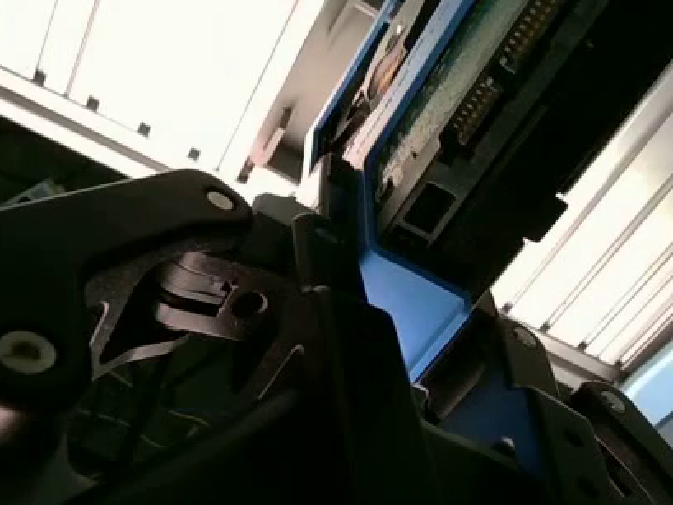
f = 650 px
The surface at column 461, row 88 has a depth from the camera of 0.127 meters.
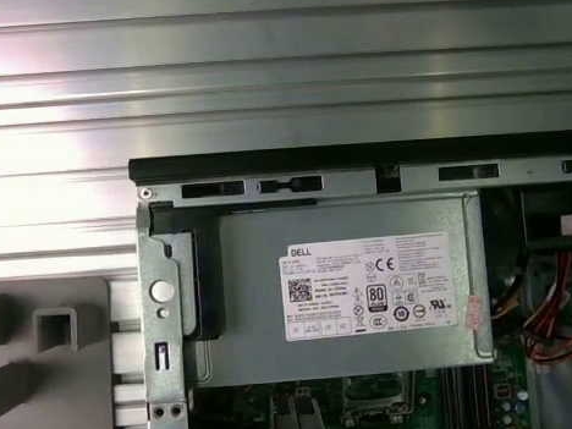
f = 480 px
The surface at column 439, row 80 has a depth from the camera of 0.394 meters.
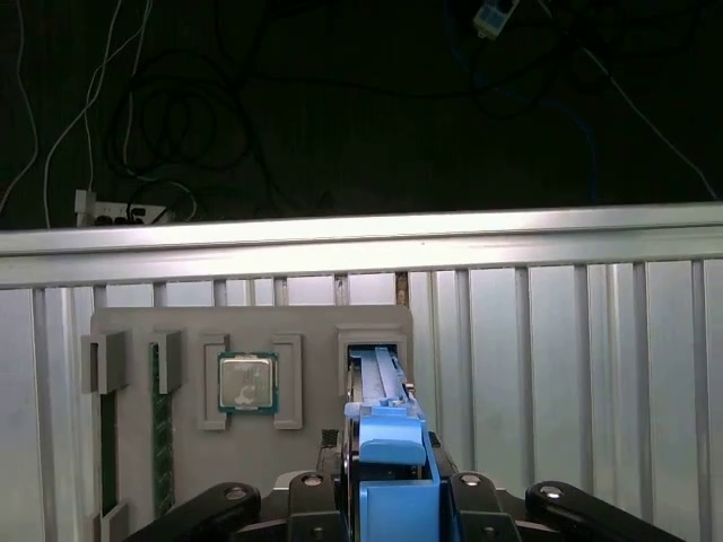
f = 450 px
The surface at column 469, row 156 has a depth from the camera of 1.107 meters.
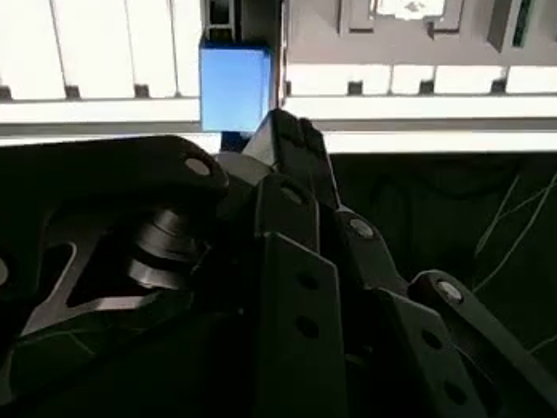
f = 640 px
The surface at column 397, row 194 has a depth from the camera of 1.358 meters.
